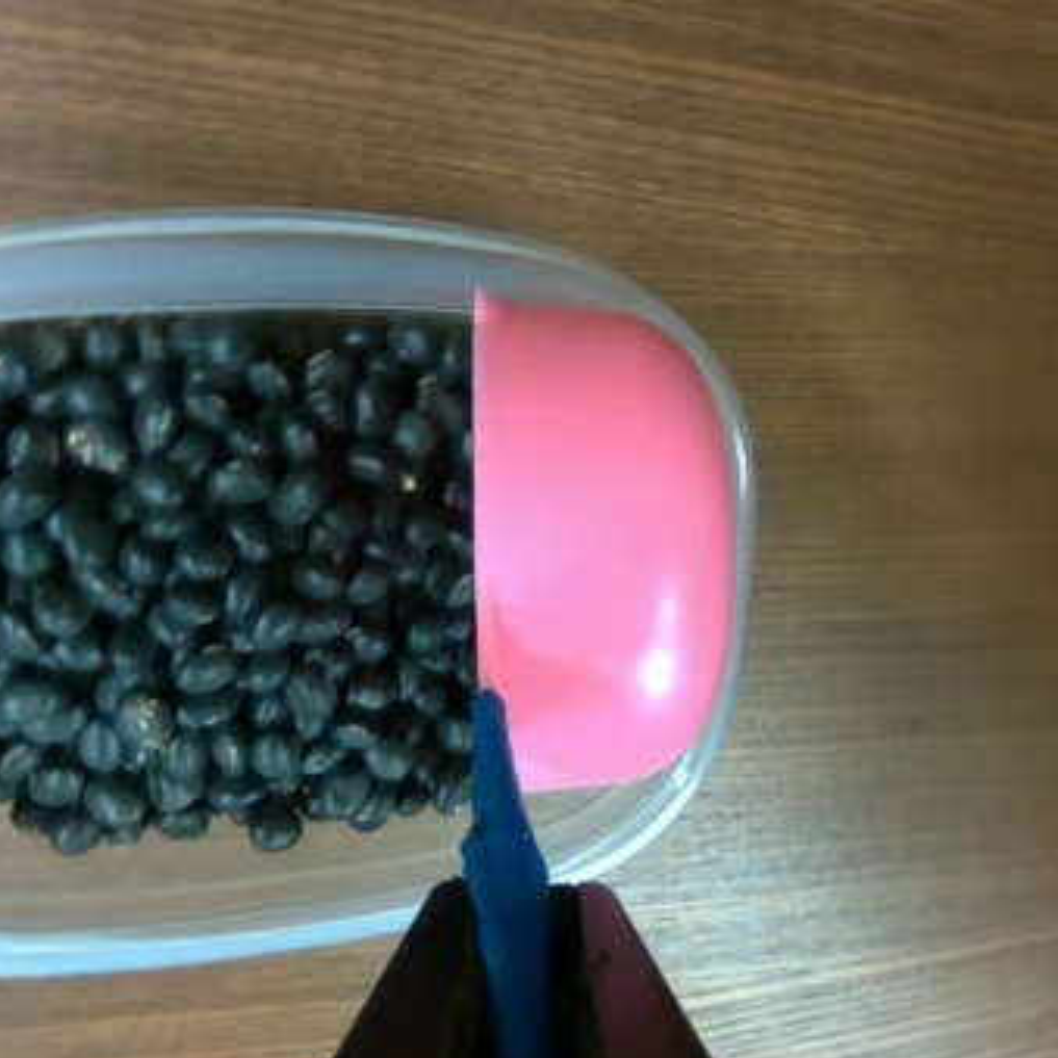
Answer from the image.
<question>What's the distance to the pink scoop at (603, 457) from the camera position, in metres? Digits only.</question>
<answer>0.127</answer>
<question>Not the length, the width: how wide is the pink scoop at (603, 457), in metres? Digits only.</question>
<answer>0.033</answer>
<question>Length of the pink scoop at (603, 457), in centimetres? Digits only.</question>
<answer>6.4</answer>
